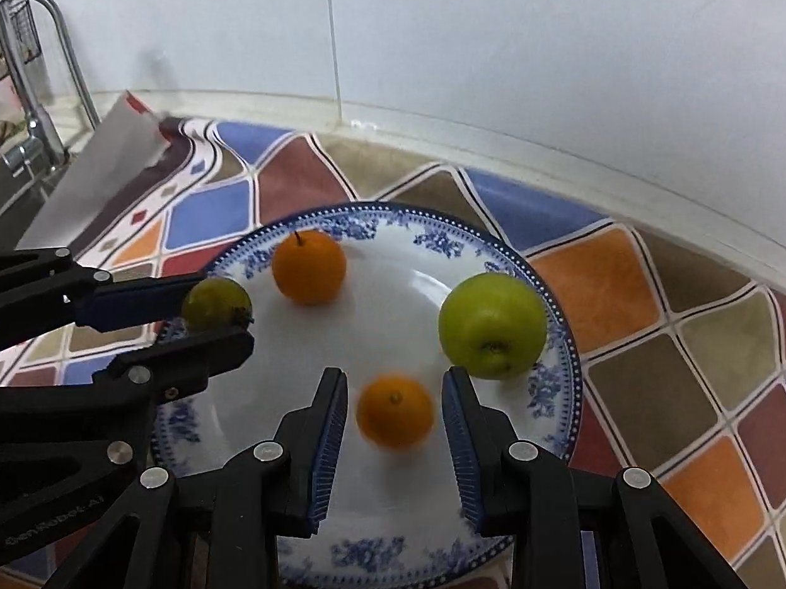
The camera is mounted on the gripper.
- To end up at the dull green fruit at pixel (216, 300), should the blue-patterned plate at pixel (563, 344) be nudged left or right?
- left
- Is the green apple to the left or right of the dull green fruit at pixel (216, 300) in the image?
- right
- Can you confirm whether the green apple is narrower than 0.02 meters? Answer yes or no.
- no
